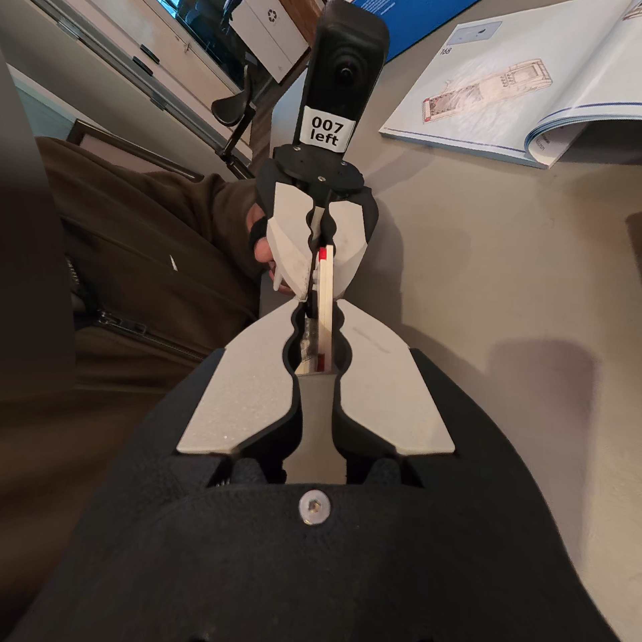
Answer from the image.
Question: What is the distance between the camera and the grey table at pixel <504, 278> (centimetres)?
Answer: 18.6 centimetres

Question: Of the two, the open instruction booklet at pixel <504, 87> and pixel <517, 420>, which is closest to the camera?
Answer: pixel <517, 420>

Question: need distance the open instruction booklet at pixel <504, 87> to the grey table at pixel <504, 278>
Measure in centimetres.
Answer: 17.5 centimetres

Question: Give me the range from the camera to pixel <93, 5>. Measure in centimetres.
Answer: 212.6 centimetres

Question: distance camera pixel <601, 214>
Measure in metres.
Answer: 0.162 metres

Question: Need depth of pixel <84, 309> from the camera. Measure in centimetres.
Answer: 24.6 centimetres

